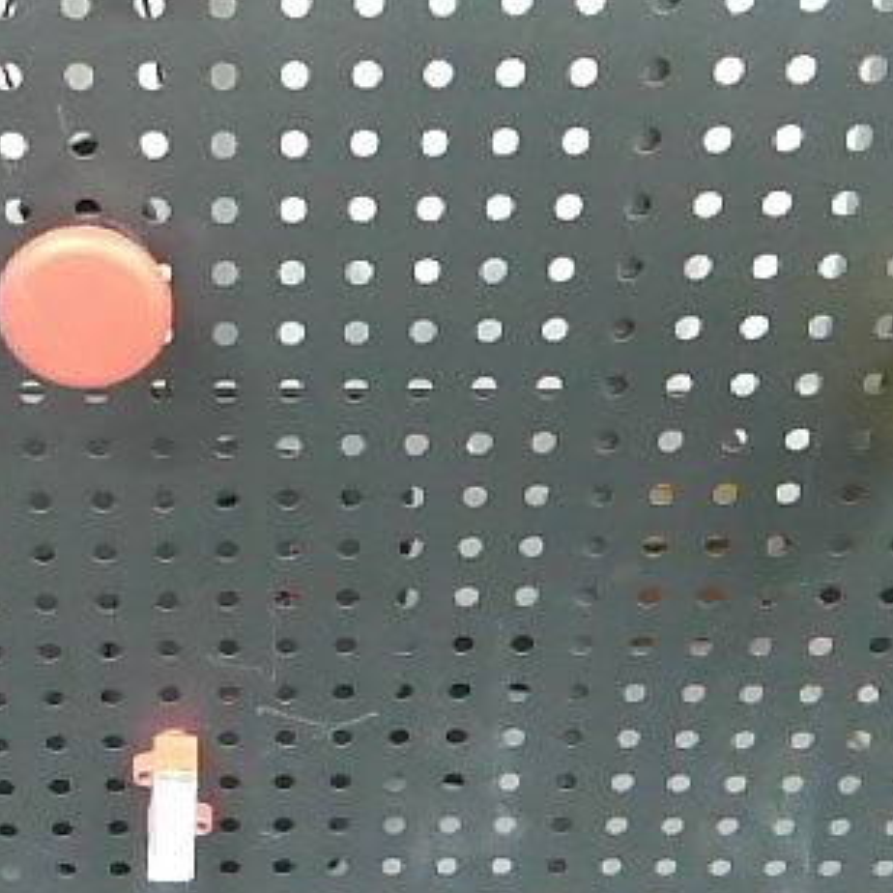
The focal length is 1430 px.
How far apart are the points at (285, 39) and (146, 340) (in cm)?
7.2
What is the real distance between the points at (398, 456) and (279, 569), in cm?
4.5
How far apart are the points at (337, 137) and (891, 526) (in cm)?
18.0
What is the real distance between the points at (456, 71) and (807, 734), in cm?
21.7
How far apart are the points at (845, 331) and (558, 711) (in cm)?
12.8
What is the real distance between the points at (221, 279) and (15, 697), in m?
0.134
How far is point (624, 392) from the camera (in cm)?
34.9
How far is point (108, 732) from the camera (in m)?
0.394
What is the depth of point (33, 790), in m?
0.404
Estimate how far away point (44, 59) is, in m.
0.310
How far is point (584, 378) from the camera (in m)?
0.346
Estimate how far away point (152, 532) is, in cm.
36.6
